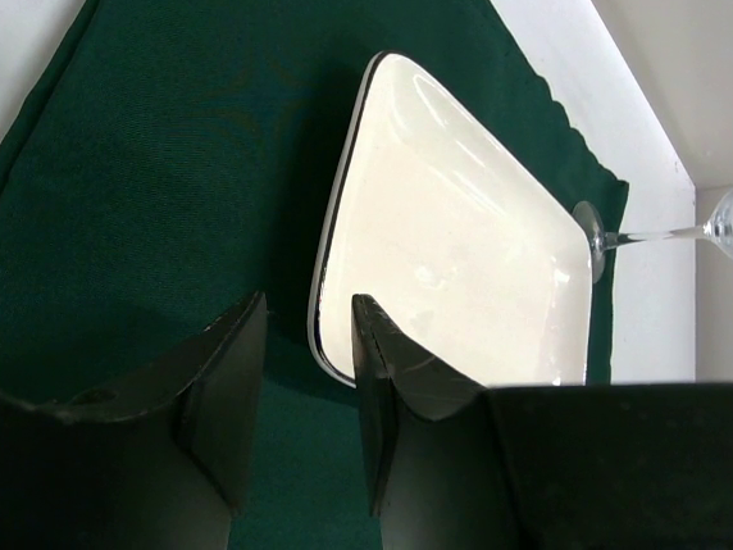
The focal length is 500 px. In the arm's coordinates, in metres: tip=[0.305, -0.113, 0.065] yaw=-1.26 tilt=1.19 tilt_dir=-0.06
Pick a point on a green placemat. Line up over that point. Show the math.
Green placemat: at (156, 183)
Where the gripper would land: (223, 309)
Offset right in the image ≈ -0.029 m
Offset up in the image ≈ 0.043 m
Image right, in the arm's axes = (cos(yaw), sin(yaw)) = (cos(-1.26), sin(-1.26)) = (0.306, -0.952)
Image up, in the arm's axes = (-sin(yaw), cos(yaw)) = (0.952, 0.306)
Move = offset right × image right + offset up × image up = -0.029 × (0.306, -0.952) + 0.043 × (0.952, 0.306) = (0.032, 0.041) m
New position = tip + move = (0.305, -0.113) + (0.032, 0.041) = (0.337, -0.072) m
Distance to move = √(0.032² + 0.041²) = 0.052 m
Already lined up (within 0.02 m)? 0.052 ≥ 0.02, so no
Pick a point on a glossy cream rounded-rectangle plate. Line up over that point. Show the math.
Glossy cream rounded-rectangle plate: at (441, 228)
Where the gripper would land: (223, 309)
Offset right in the image ≈ 0.126 m
Offset up in the image ≈ 0.046 m
Image right, in the arm's axes = (cos(yaw), sin(yaw)) = (cos(-1.26), sin(-1.26)) = (0.306, -0.952)
Image up, in the arm's axes = (-sin(yaw), cos(yaw)) = (0.952, 0.306)
Move = offset right × image right + offset up × image up = 0.126 × (0.306, -0.952) + 0.046 × (0.952, 0.306) = (0.082, -0.106) m
New position = tip + move = (0.305, -0.113) + (0.082, -0.106) = (0.387, -0.219) m
Distance to move = √(0.082² + (-0.106)²) = 0.134 m
Already lined up (within 0.02 m)? 0.134 ≥ 0.02, so no
